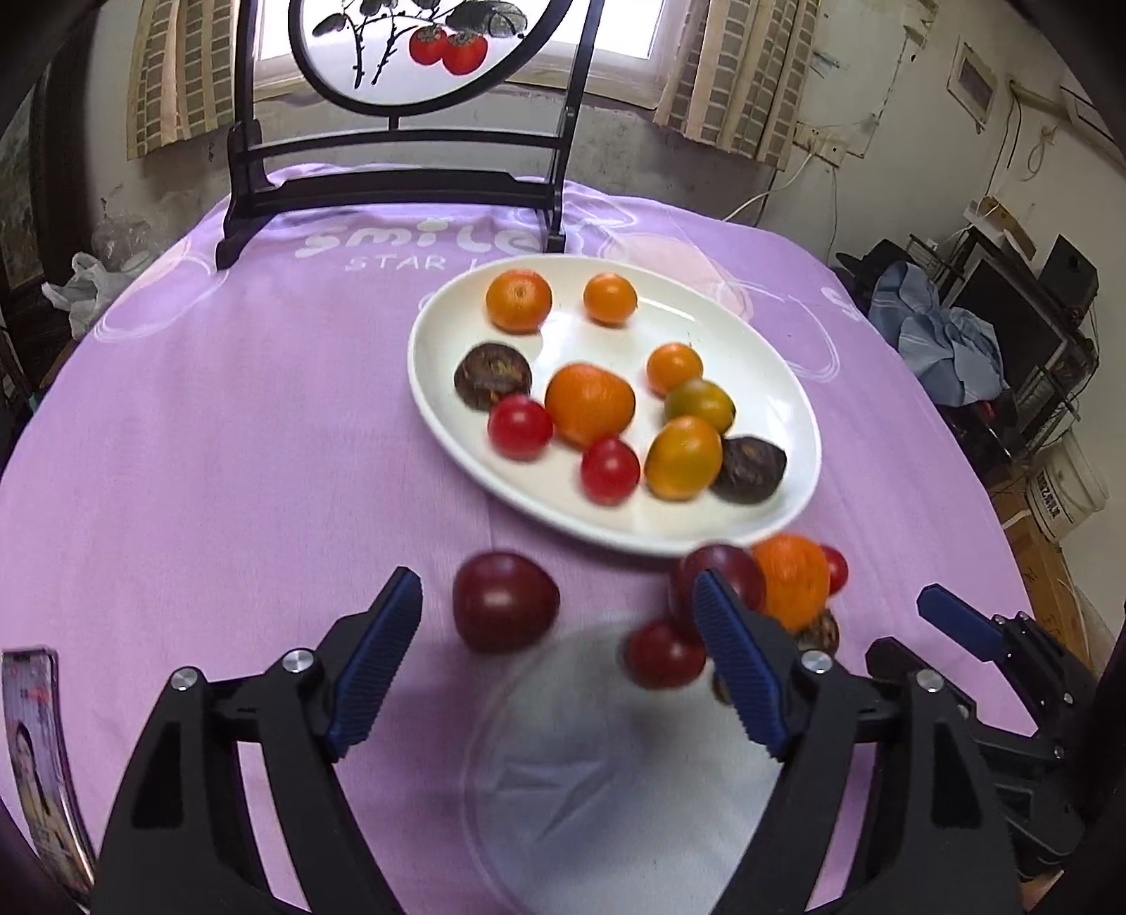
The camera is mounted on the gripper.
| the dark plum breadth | 4.0 cm. |
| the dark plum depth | 14.5 cm. |
